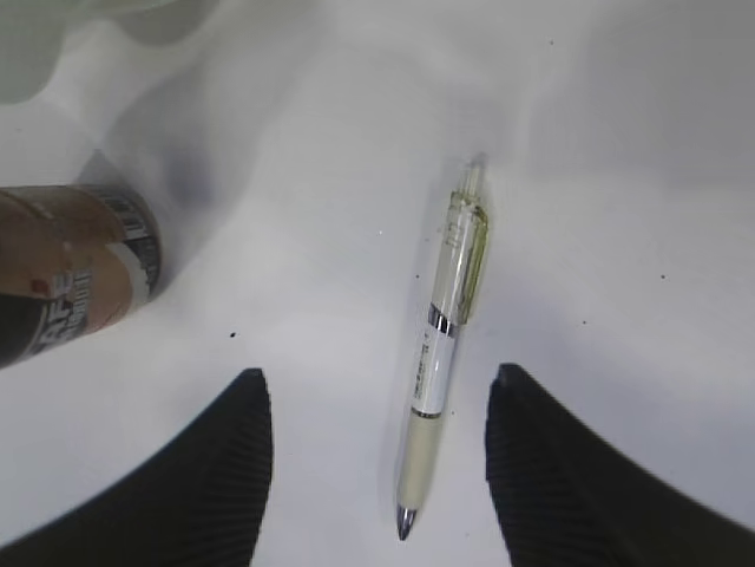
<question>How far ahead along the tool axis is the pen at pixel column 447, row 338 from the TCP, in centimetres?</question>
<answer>Approx. 8.4 centimetres.</answer>
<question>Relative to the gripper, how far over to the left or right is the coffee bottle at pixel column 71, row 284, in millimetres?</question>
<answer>Left: 95 millimetres.</answer>
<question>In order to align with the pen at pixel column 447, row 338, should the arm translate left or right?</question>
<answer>Right.</answer>
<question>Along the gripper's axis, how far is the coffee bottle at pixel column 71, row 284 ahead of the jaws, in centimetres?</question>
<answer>Approx. 6.9 centimetres.</answer>
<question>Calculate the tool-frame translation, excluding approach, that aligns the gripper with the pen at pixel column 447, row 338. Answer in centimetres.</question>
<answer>Right: 2.9 centimetres; down: 4.3 centimetres.</answer>
